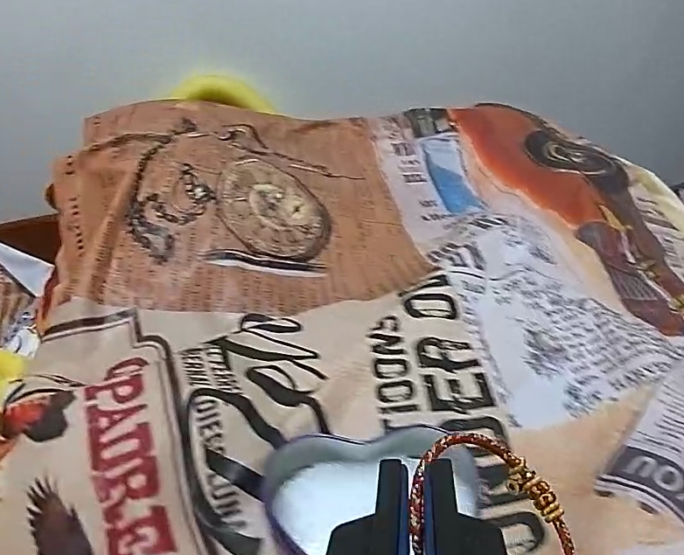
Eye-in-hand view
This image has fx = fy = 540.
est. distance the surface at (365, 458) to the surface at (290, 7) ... 1.247 meters
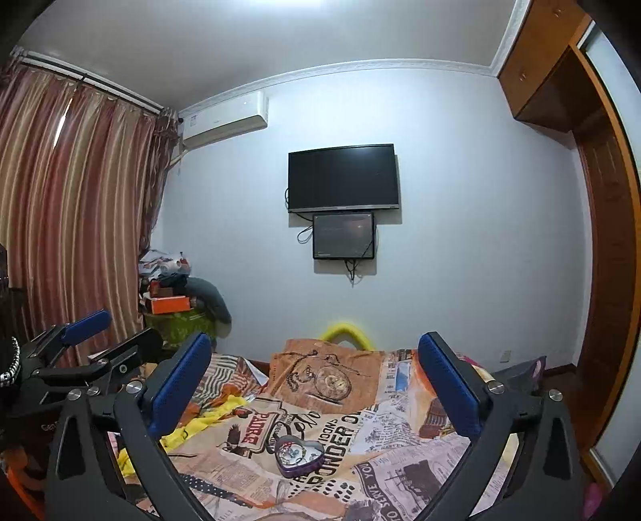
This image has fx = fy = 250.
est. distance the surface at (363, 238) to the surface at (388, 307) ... 0.477 meters
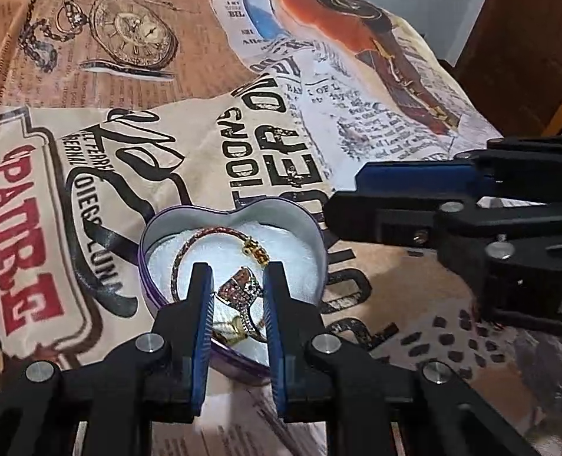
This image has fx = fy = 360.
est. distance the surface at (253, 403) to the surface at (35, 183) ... 0.181 meters
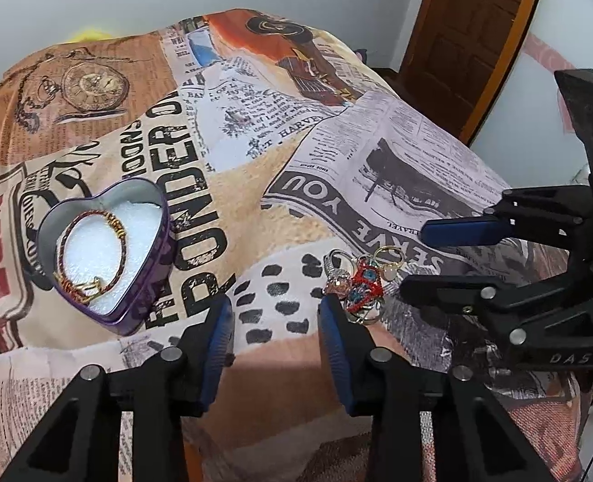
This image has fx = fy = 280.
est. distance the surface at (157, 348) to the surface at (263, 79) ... 0.356 meters
